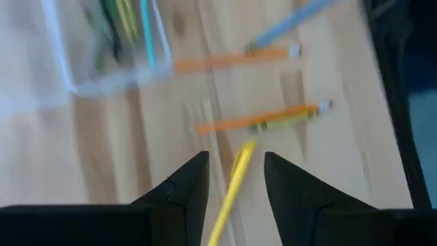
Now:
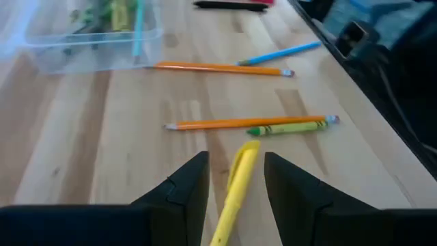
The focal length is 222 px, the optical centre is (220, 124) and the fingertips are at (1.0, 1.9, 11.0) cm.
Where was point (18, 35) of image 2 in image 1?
[65, 80]
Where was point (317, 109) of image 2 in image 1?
[315, 92]
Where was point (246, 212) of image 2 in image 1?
[246, 193]
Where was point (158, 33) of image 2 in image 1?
[166, 54]
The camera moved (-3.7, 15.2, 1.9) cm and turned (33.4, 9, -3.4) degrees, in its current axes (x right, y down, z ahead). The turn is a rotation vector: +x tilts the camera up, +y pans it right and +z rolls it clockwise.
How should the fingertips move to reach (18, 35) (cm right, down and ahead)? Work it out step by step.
Same point in image 1: (65, 80)
Lens distortion: small
Corrected for the turn = (65, 80) rotated by (-33.4, -9, 3.4) degrees = (-4, 205)
Parallax in y = 205 − 35 = 170 px
Pixels from centre = 205 − 124 = 81 px
Depth = (focal length × move down − pixels from centre × move ahead) / parallax = (222 × 15.2 − 81 × 1.9) / 170 = (3374.4 − 153.9) / 170 = 3220.5 / 170 = 18.9 cm
Right of the camera ≈ -17.3 cm
Down from the camera ≈ -7.7 cm
From the fingertips = (right, down, depth) − fingertips = (-17.3, -7.7, 18.9) − (1.0, 1.9, 11.0) = (-18.3, -9.6, 7.9) cm
Between the fingers? no
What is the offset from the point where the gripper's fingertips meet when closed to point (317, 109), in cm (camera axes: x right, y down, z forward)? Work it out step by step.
Same point in image 1: (315, 92)
Lens distortion: small
Corrected for the turn = (315, 92) rotated by (-33.4, -9, 3.4) degrees = (280, 232)
Parallax in y = 232 − 109 = 123 px
Pixels from centre = 232 − 124 = 108 px
Depth = (focal length × move down − pixels from centre × move ahead) / parallax = (222 × 15.2 − 108 × 1.9) / 123 = (3374.4 − 205.2) / 123 = 3169.2 / 123 = 25.8 cm
Right of the camera = (x − centre x) × depth / focal length = (317 − 220) × 25.8 / 222 = 11.3 cm
Down from the camera = (y − centre y) × depth / focal length = (109 − 124) × 25.8 / 222 = -1.7 cm
From the fingertips = (right, down, depth) − fingertips = (11.3, -1.7, 25.8) − (1.0, 1.9, 11.0) = (10.3, -3.6, 14.8) cm
Between the fingers? no
